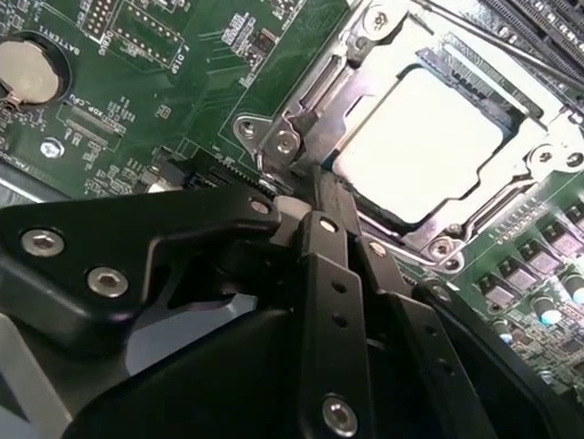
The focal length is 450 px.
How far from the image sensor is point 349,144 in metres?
0.15

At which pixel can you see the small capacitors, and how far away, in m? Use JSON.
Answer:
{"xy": [568, 279], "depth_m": 0.179}

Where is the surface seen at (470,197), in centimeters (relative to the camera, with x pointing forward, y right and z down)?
(15.5, 6.1, -0.7)

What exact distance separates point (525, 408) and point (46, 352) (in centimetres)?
8.9

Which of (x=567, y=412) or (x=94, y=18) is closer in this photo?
(x=567, y=412)

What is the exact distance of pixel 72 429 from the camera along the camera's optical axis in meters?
0.06

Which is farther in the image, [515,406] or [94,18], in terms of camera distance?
[94,18]

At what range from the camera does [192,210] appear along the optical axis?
3.89 inches

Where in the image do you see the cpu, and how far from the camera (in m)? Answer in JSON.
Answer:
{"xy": [426, 147], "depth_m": 0.144}

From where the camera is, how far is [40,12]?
5.36 inches

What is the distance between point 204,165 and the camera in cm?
15.7

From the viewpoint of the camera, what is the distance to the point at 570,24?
0.13m

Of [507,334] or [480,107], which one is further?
[507,334]

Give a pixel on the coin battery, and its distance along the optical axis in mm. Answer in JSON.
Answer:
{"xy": [25, 70], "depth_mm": 140}

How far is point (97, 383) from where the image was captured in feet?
0.22

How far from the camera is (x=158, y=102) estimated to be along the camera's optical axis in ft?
0.49

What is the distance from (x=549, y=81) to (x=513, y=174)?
3.1 centimetres

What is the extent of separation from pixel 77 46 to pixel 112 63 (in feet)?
0.04

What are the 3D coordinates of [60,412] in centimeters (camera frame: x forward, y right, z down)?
(6.2, -3.2, 2.7)

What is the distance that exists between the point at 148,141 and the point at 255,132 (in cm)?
3.8
